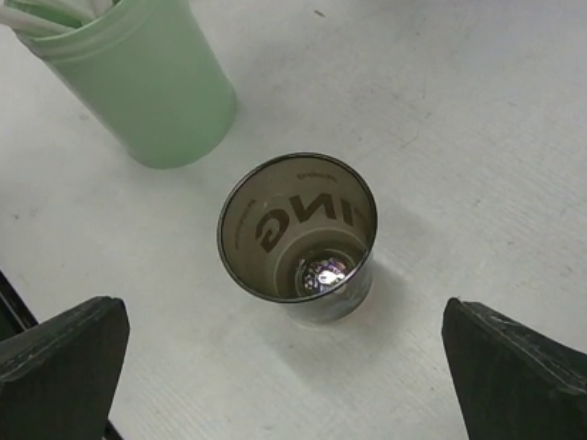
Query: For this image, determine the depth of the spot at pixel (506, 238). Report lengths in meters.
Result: ~0.367m
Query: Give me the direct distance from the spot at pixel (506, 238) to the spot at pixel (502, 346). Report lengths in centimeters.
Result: ~27.5cm
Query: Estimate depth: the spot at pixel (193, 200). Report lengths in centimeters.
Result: ~44.0cm
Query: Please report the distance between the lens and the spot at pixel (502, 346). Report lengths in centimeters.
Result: ~11.1cm
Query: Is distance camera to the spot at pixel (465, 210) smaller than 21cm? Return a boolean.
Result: false
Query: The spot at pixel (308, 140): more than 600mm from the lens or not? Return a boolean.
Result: false
